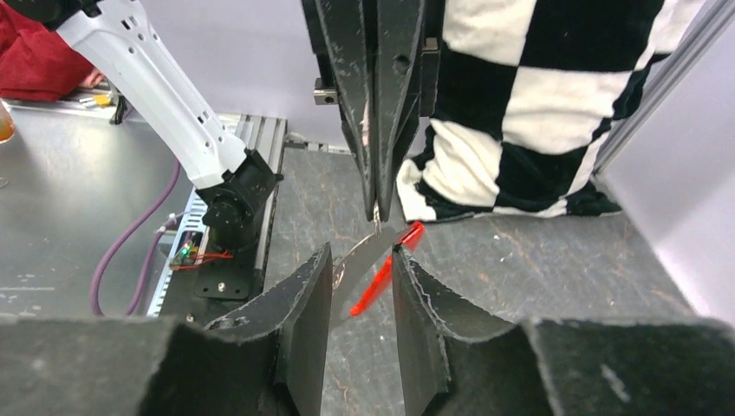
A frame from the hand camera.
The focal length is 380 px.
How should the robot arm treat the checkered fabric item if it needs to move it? Grip a fold of the fabric gently and lift it slowly so it doesn't snag or drag.
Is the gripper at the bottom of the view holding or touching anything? Its fingertips are right around a small item with grey and bright red parts, but it isn't clear whether they have a firm hold on it.
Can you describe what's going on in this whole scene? Dark gripper fingers reach in from the bottom of the view, with another dark mechanical gripper coming down from the top and a small grey and red item between them. A white and black robot arm stands on the left beside a metallic surface with purple cables. Behind them are a speckled grey surface, pale walls and a black-and-white checkered fabric item.
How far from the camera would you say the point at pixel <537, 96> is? roughly 0.506 m
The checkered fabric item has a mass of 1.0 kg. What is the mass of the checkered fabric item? 1.0 kg
